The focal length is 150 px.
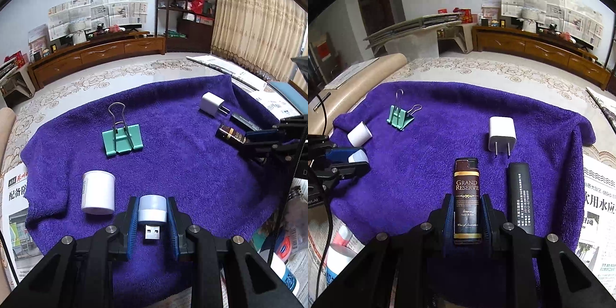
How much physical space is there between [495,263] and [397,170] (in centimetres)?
13.8

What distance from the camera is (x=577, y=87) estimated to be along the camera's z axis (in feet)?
0.816

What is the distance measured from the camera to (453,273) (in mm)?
90

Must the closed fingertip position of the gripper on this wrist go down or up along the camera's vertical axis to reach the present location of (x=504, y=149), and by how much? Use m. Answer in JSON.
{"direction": "up", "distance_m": 0.048}

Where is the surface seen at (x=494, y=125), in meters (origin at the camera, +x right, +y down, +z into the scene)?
(0.033, -0.030, 0.144)

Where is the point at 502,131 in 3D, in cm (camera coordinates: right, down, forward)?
(3.9, -2.2, 13.7)

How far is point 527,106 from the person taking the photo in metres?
0.158

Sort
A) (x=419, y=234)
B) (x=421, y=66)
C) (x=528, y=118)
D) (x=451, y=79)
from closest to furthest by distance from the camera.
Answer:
(x=419, y=234)
(x=528, y=118)
(x=451, y=79)
(x=421, y=66)

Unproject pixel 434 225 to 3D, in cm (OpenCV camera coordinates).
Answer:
(-1.6, 4.0, 7.4)

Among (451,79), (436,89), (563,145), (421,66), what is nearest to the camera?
(563,145)

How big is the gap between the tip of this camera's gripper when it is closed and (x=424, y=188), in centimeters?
4.5

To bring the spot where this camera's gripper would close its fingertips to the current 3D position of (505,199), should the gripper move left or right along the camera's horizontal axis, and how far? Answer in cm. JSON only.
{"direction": "right", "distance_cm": 3.4}

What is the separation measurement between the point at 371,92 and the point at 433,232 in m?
0.274

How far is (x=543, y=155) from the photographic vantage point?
145mm

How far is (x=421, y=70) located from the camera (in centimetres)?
33.3

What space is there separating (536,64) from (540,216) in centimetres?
179.6

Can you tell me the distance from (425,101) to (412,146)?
0.086 m

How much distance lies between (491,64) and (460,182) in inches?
12.55

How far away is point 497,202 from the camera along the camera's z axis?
0.123 m

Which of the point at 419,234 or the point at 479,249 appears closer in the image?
the point at 419,234

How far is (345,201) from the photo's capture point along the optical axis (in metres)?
0.131

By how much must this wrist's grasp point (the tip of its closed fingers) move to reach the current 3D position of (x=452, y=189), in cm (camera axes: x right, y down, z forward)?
(-1.4, -1.0, 0.8)

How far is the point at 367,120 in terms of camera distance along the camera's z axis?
0.698ft

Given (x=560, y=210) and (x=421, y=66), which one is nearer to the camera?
(x=560, y=210)

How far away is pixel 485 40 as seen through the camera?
1431 mm

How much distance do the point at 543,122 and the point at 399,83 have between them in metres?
0.237

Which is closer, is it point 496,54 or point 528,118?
point 528,118
